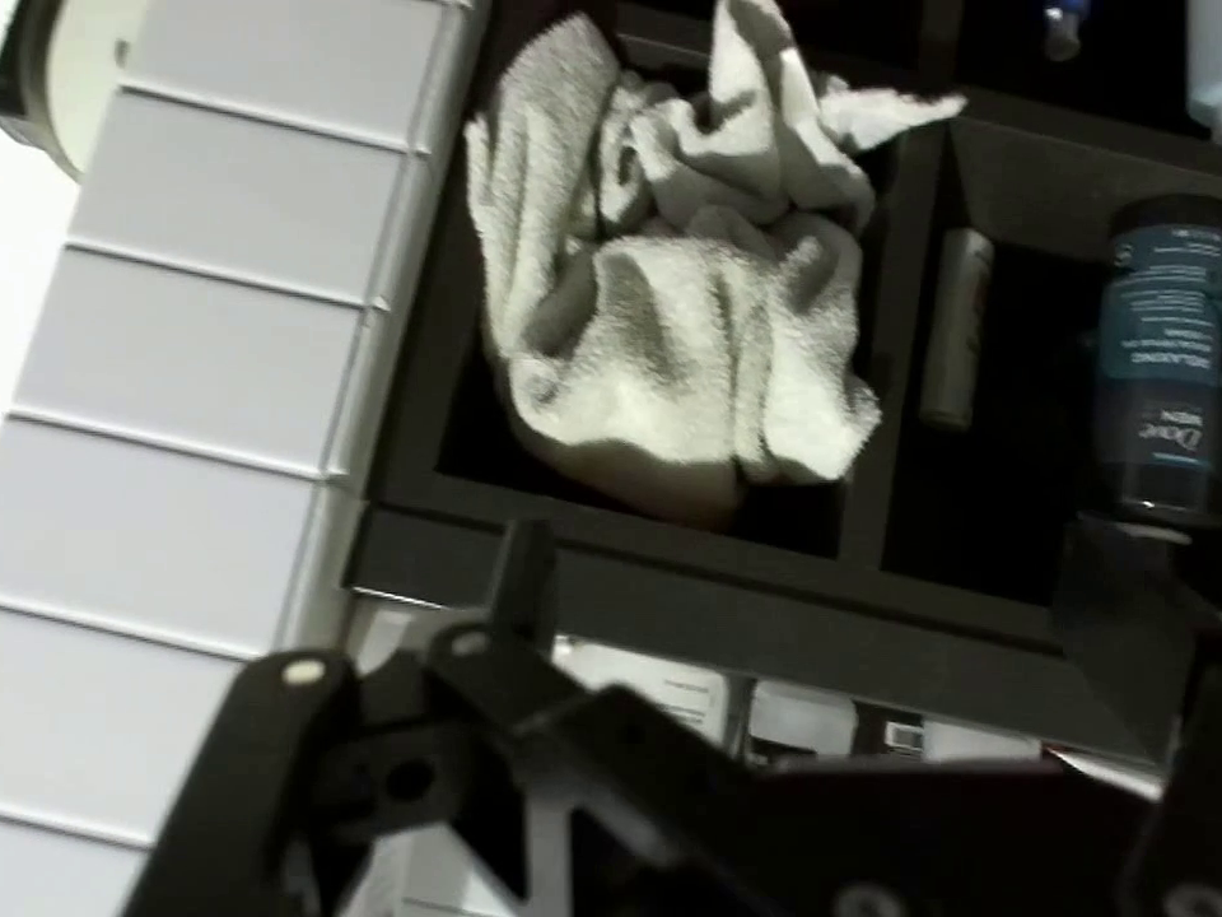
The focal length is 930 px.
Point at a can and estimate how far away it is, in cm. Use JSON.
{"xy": [1164, 333], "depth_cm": 47.1}
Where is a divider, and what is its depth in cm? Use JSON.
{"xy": [899, 358], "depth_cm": 44.5}
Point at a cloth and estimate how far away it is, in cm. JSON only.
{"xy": [660, 333], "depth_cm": 41.8}
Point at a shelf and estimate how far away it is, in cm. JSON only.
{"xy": [736, 613], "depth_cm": 41.3}
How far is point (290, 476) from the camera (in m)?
0.38
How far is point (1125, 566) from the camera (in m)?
0.14
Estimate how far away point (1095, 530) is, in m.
0.15
